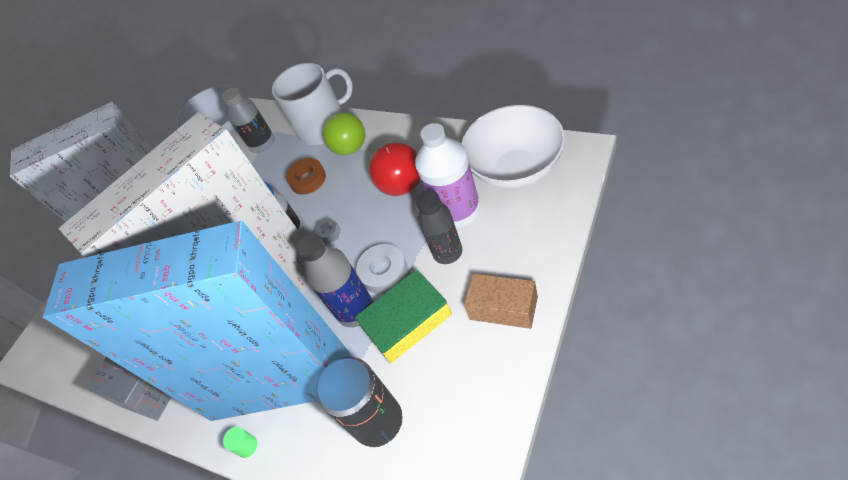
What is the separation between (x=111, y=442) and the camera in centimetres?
177.4

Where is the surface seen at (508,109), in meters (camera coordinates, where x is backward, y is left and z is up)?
(-0.915, -0.127, 0.196)

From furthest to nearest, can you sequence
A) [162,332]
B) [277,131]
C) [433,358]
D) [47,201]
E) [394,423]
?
1. [277,131]
2. [47,201]
3. [433,358]
4. [394,423]
5. [162,332]

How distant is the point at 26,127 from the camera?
2.826m

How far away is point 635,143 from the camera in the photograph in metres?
1.930

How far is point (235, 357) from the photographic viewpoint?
0.655 meters

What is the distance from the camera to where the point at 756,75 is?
196.8 centimetres

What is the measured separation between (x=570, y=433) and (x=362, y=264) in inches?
34.81

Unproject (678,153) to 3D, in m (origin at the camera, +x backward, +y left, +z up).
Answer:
(-1.869, -0.782, 0.266)

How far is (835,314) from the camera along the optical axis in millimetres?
1491

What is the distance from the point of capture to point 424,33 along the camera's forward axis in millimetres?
2508

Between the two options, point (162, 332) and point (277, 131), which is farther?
point (277, 131)

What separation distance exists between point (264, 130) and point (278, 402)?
0.490 meters

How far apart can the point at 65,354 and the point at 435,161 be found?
0.635m

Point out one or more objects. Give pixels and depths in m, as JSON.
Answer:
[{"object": "box", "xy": [501, 300], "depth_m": 0.746}]

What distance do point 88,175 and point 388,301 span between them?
19.88 inches

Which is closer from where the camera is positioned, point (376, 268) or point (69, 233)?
point (69, 233)

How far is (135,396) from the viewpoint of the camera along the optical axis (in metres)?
0.772
